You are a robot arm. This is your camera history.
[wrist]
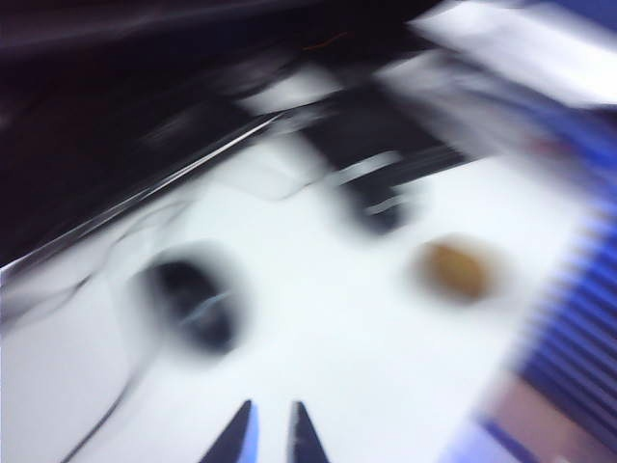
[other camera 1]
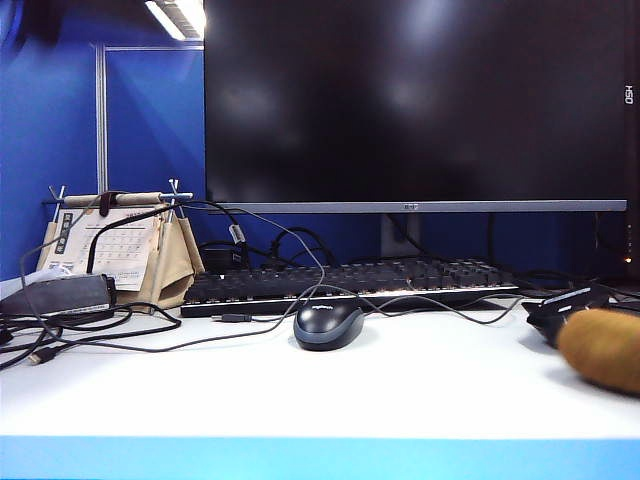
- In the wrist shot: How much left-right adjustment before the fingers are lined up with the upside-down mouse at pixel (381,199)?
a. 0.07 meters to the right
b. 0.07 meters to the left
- a. 0.07 meters to the right
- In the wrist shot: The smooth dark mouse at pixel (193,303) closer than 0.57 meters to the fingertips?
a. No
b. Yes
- b. Yes
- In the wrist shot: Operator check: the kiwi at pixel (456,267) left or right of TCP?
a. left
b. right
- b. right
